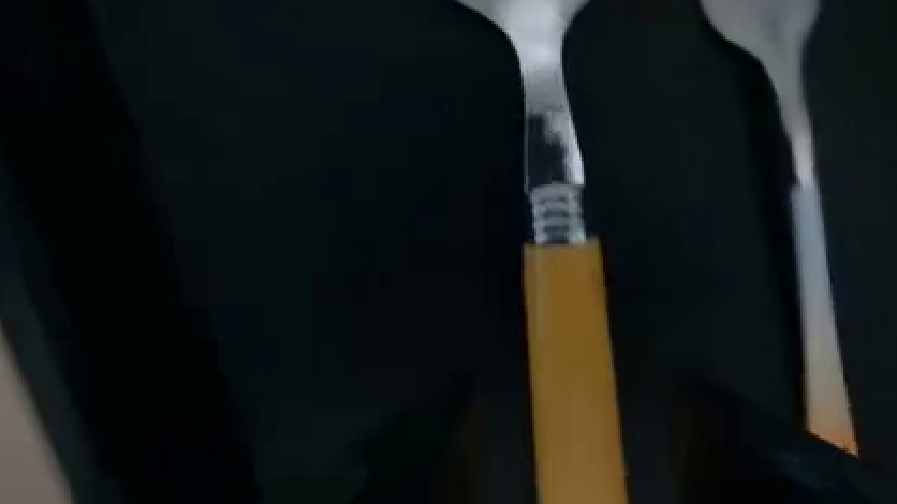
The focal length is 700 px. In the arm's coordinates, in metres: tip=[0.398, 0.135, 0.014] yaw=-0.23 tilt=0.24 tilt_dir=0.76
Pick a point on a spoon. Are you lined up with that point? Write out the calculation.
Spoon: pixel (561, 215)
Where the gripper would land: (586, 406)
Error right in the picture ≈ -0.004 m
Error up in the picture ≈ 0.029 m
Picture right, in the arm's axes = (cos(yaw), sin(yaw)) = (cos(-0.23), sin(-0.23)) = (0.974, -0.228)
Picture up, in the arm's axes = (-sin(yaw), cos(yaw)) = (0.228, 0.974)
Move = error right * picture right + error up * picture up = -0.004 * (0.974, -0.228) + 0.029 * (0.228, 0.974) = (0.003, 0.029) m
Goal = tip + move = (0.398, 0.135) + (0.003, 0.029) = (0.401, 0.164) m
Length of the move = sqrt(0.003^2 + 0.029^2) = 0.029 m
Lined up (within 0.02 m)? 0.029 >= 0.02, so no
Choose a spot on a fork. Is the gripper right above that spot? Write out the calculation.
Fork: pixel (797, 215)
Where the gripper would land: (586, 406)
Error right in the picture ≈ 0.043 m
Error up in the picture ≈ 0.028 m
Picture right, in the arm's axes = (cos(yaw), sin(yaw)) = (cos(-0.23), sin(-0.23)) = (0.974, -0.228)
Picture up, in the arm's axes = (-sin(yaw), cos(yaw)) = (0.228, 0.974)
Move = error right * picture right + error up * picture up = 0.043 * (0.974, -0.228) + 0.028 * (0.228, 0.974) = (0.048, 0.017) m
Goal = tip + move = (0.398, 0.135) + (0.048, 0.017) = (0.446, 0.152) m
Length of the move = sqrt(0.048^2 + 0.017^2) = 0.051 m
Lined up (within 0.02 m)? 0.051 >= 0.02, so no
